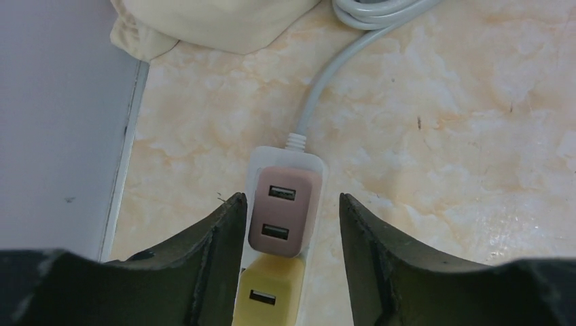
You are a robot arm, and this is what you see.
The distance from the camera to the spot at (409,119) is 19.6 cm.
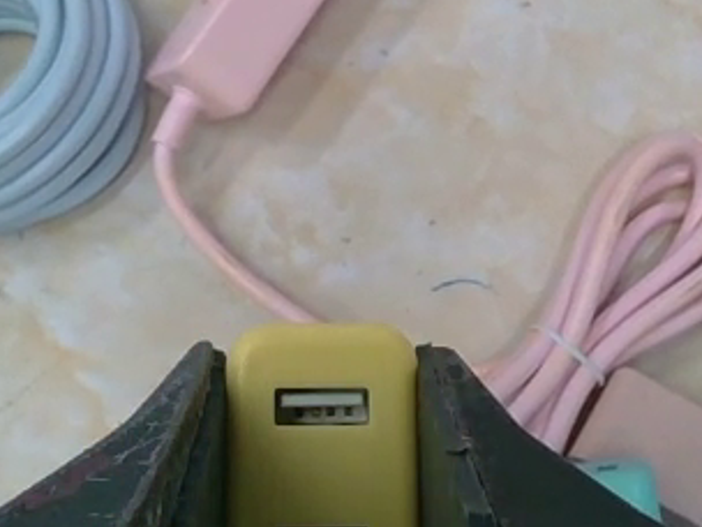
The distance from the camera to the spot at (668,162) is 31.0 cm.
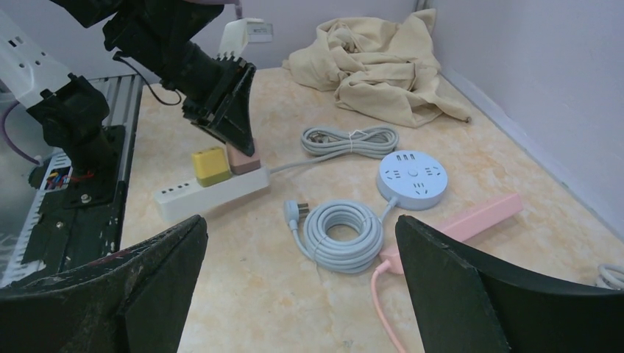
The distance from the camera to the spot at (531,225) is 48.0 cm.
